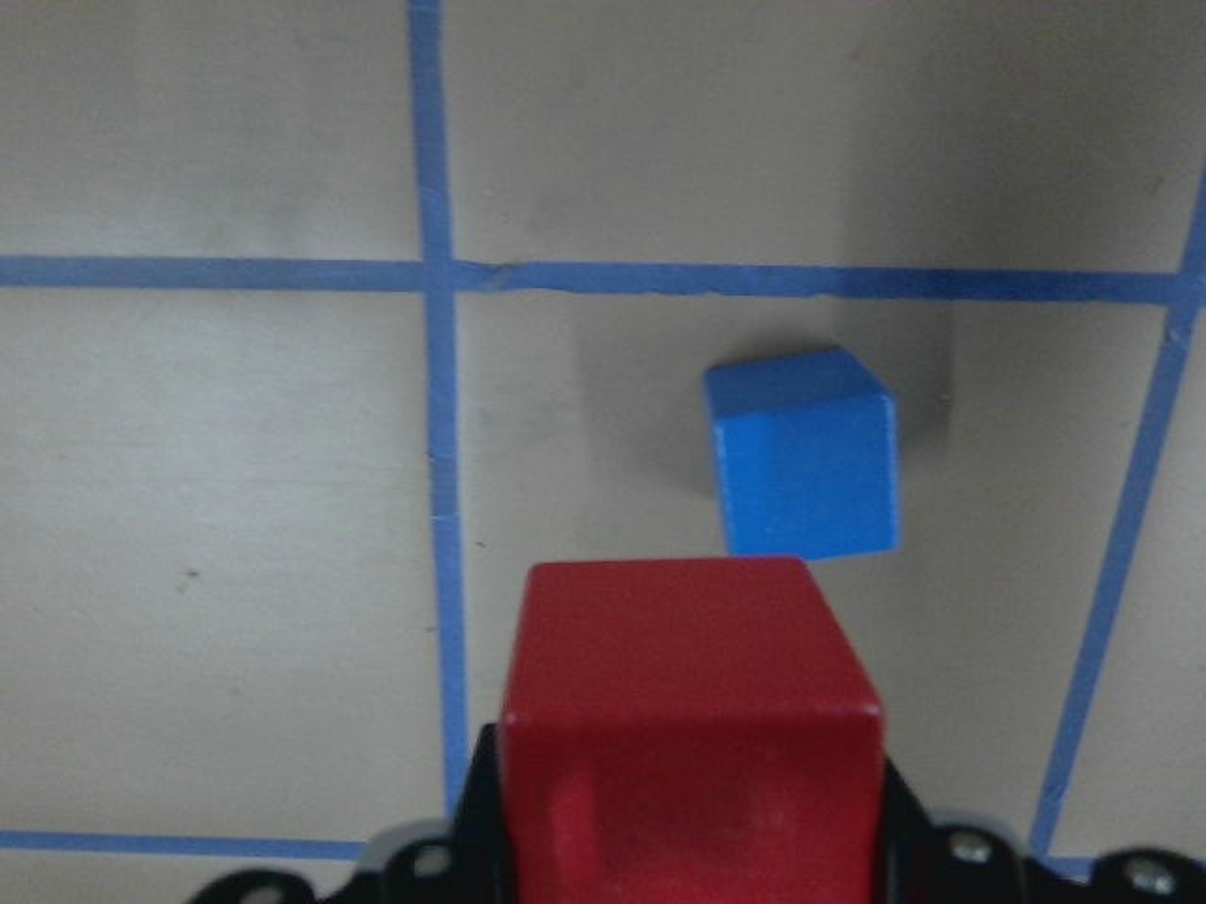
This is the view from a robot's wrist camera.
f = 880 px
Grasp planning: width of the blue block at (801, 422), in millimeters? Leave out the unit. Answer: 49
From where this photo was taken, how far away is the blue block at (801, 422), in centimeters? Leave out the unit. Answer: 24.1
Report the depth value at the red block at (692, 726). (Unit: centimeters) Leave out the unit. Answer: 11.2
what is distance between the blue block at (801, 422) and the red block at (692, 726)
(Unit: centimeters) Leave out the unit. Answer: 14.3
